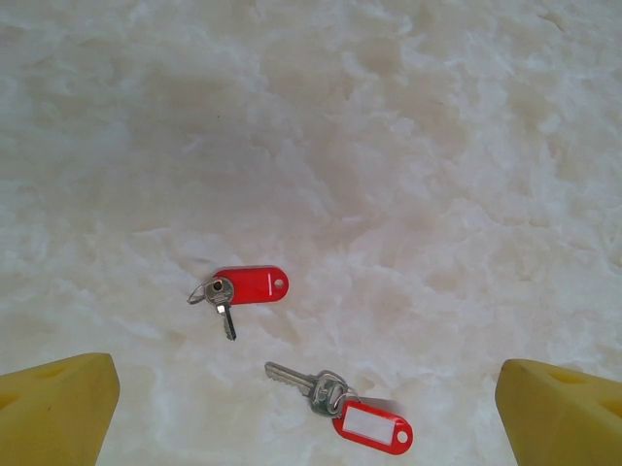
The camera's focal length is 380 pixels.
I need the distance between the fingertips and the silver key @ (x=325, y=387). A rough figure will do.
0.16 m
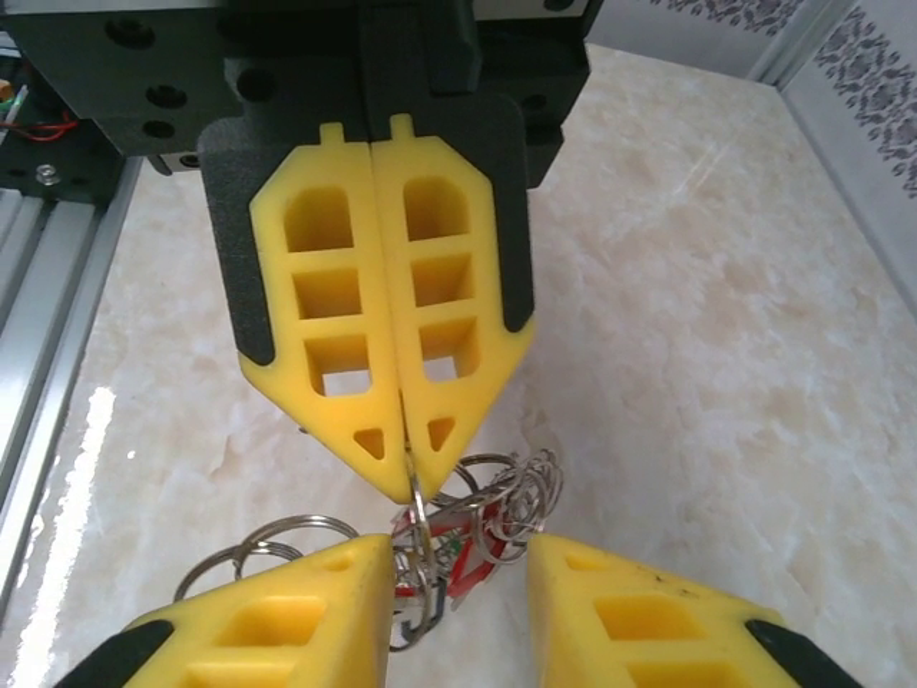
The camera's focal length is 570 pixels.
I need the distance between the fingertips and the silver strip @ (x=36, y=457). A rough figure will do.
0.29 m
